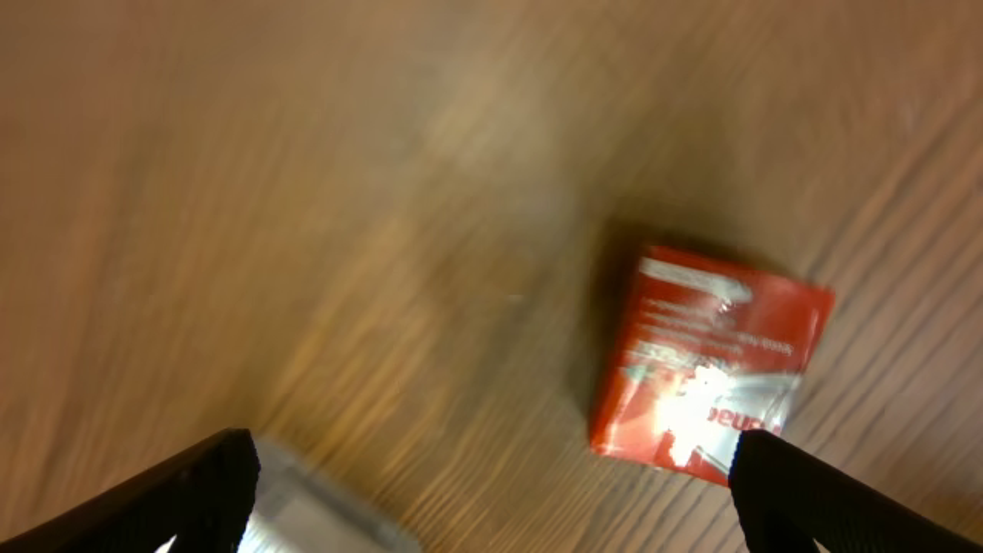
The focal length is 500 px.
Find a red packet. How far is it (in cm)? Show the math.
Position in the image: (725, 321)
Edge pixels: (683, 470), (740, 268)
Size in the image = sqrt((740 - 683)^2 + (470 - 268)^2) = 210 px
True size: about 8.3 cm
Distance = focal length * true size / size in the image = 500 * 8.3 / 210 = 19.8 cm
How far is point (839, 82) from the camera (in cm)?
19.5
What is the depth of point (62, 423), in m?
0.270
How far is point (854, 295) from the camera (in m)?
0.209
